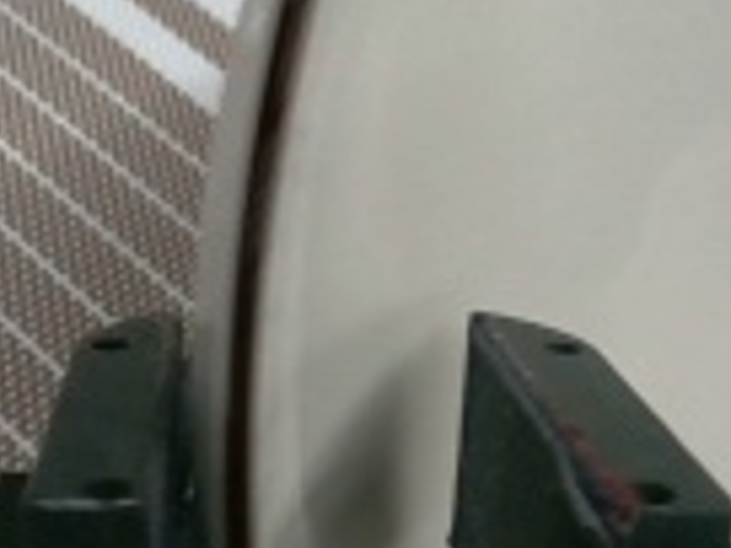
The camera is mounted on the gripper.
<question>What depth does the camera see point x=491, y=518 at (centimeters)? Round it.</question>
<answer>roughly 9 centimeters</answer>
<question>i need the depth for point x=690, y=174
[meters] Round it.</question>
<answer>roughly 0.14 meters</answer>
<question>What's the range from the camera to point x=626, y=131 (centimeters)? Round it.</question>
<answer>roughly 13 centimeters</answer>
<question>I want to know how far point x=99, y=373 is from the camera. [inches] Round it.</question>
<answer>roughly 4 inches</answer>
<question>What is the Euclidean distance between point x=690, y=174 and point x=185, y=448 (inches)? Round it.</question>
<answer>roughly 3 inches</answer>
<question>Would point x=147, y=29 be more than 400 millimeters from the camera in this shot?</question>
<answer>no</answer>
